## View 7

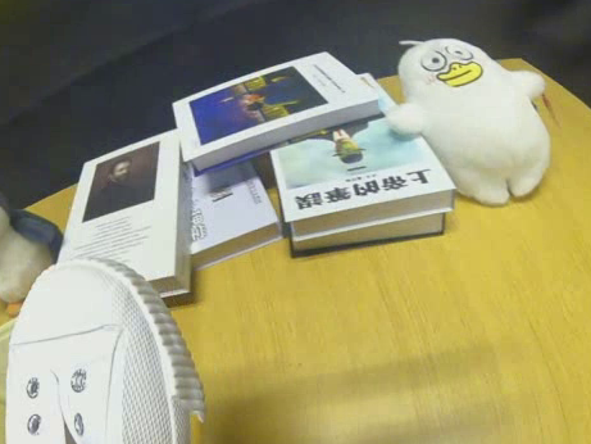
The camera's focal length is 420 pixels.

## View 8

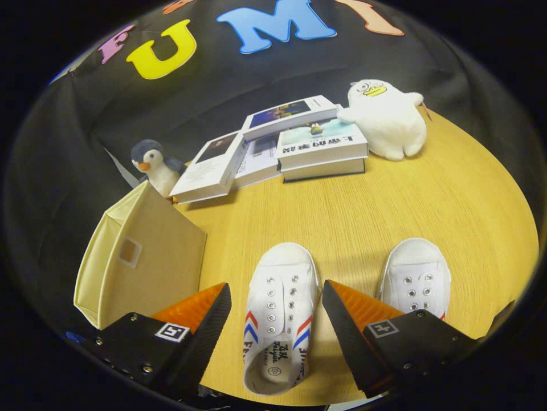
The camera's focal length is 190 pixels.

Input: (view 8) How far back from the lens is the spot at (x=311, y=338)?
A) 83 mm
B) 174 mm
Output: B
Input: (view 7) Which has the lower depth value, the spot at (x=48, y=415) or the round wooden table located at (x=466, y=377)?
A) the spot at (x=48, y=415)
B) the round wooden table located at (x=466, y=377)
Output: A
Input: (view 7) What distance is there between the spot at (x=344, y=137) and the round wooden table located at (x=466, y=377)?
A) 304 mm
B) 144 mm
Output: A
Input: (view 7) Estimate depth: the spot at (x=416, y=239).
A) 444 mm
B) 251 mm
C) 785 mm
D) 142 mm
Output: A
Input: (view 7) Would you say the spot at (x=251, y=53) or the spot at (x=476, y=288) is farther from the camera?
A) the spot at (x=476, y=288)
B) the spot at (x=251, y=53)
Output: B
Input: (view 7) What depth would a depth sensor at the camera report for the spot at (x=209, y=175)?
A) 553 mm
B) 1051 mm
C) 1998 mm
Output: A
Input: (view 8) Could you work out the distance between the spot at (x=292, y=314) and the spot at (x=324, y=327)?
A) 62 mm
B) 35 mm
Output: A
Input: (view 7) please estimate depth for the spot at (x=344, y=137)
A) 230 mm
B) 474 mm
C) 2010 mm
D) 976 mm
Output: B
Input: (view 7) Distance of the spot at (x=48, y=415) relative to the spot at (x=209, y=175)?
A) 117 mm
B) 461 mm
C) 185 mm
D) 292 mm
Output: B
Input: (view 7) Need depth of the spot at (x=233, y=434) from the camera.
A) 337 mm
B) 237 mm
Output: A
